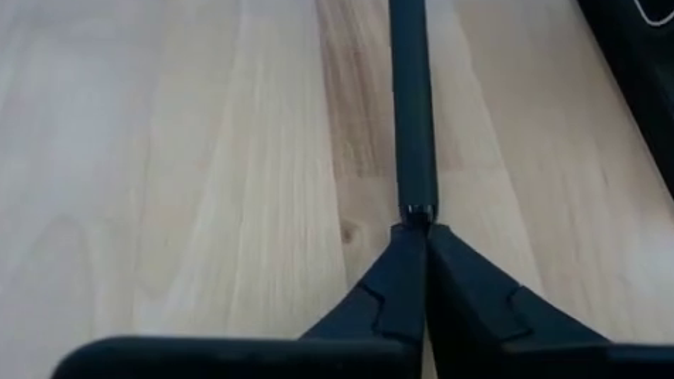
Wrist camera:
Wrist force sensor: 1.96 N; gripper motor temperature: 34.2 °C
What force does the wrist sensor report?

1.96 N

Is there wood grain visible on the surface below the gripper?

Yes, the surface shows wood grain.

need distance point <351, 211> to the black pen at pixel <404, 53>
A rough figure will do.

5 cm.

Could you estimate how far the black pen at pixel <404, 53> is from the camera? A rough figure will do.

13 cm.

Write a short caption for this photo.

Gripper holding a dark, pen-like stick over wood

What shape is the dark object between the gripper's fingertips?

It is long, thin and straight, like a rod.

